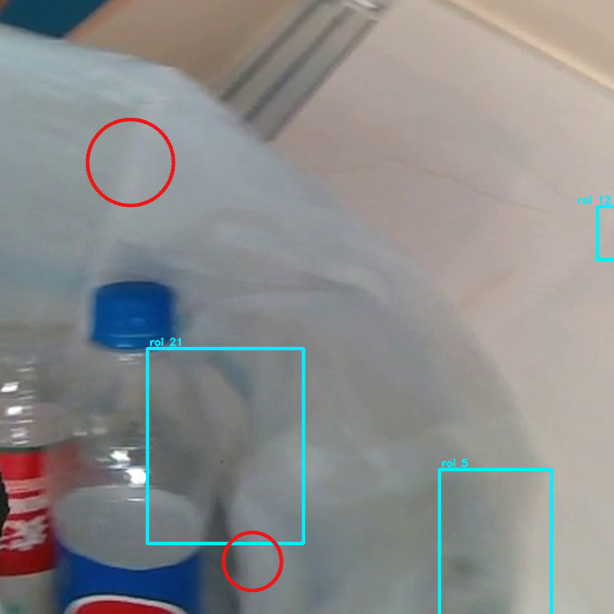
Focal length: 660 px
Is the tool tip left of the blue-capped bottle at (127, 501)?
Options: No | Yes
No
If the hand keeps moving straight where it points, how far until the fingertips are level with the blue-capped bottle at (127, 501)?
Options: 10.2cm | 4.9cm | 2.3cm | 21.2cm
10.2cm
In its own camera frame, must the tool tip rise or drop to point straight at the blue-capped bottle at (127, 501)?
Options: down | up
down
